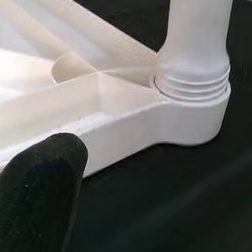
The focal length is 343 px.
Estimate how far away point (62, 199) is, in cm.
7.8
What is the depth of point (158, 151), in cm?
23.8
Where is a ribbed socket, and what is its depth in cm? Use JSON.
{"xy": [191, 82], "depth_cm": 22.7}
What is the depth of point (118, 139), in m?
0.21
